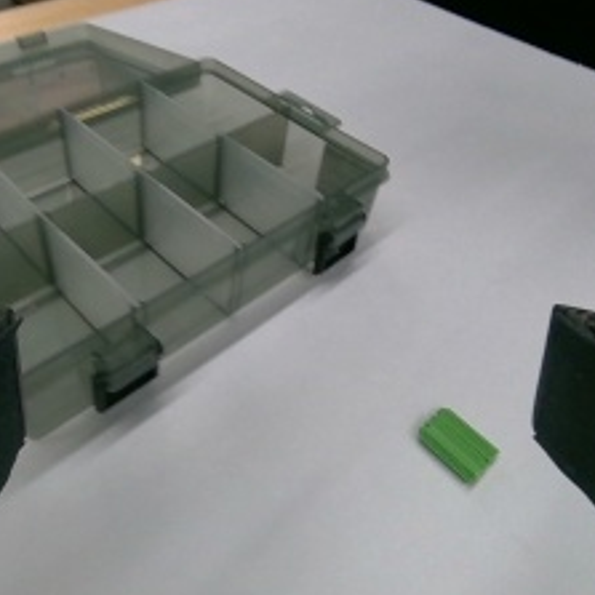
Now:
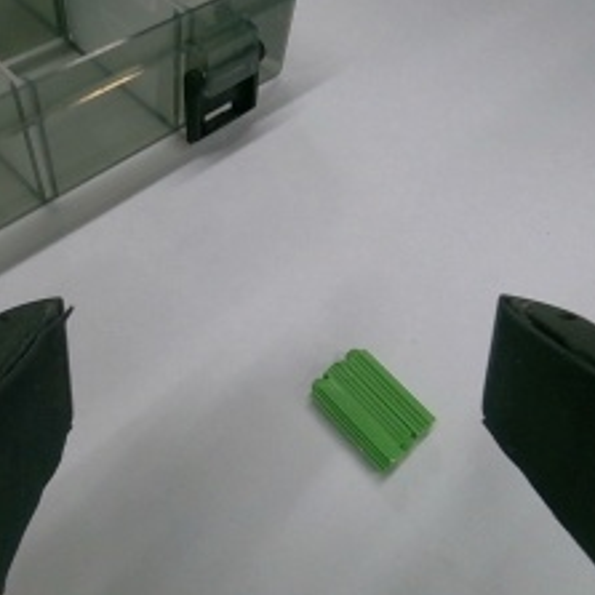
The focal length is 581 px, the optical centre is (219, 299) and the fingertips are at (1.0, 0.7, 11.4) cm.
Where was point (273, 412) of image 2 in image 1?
[395, 448]
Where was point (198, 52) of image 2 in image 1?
[327, 221]
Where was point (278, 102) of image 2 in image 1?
[366, 246]
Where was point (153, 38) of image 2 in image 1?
[305, 216]
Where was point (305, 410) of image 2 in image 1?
[415, 446]
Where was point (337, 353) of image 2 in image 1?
[431, 410]
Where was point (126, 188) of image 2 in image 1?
[276, 305]
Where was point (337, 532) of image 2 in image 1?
[445, 521]
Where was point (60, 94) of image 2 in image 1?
[258, 253]
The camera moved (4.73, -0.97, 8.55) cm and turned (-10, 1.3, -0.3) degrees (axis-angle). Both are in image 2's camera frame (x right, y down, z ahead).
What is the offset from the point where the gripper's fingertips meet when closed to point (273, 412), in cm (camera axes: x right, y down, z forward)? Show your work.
Match in image 1: (395, 448)
Lens distortion: small
Without the rotation = (395, 448) rotated by (10, -1.3, 0.3) degrees = (375, 344)
Disparity in x = 375 - 273 = 102 px
Pixels from centre = 375 - 219 = 156 px
Depth = (focal length · move right - pixels from centre · move ahead) / disparity = (581 · 4.73 - 156 · 8.55) / 102 = (2748.13 - 1333.8) / 102 = 1414.33 / 102 = 13.9 cm
Right of the camera = (x - centre x) · depth / focal length = (273 - 219) · 13.9 / 581 = 1.3 cm
Down from the camera = (y - centre y) · depth / focal length = (412 - 299) · 13.9 / 581 = 2.7 cm
From the fingertips = (right, down, depth) - fingertips = (1.3, 2.7, 13.9) - (1.0, 0.7, 11.4) = (0.3, 2.0, 2.5) cm
Would closing now pinch that exact spot? no
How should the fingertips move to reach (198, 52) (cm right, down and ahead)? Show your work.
Match in image 1: (327, 221)
Lens distortion: small
Without the rotation = (327, 221) rotated by (10, -1.3, 0.3) degrees = (318, 115)
Disparity in x = 318 - 198 = 120 px
Pixels from centre = 318 - 219 = 99 px
Depth = (focal length · move right - pixels from centre · move ahead) / disparity = (581 · 4.73 - 99 · 8.55) / 120 = (2748.13 - 846.45) / 120 = 1901.68 / 120 = 15.8 cm
Right of the camera = (x - centre x) · depth / focal length = (198 - 219) · 15.8 / 581 = -0.6 cm
Down from the camera = (y - centre y) · depth / focal length = (52 - 299) · 15.8 / 581 = -6.7 cm
From the fingertips = (right, down, depth) - fingertips = (-0.6, -6.7, 15.8) - (1.0, 0.7, 11.4) = (-1.6, -7.4, 4.4) cm
Would closing now pinch that exact spot? no
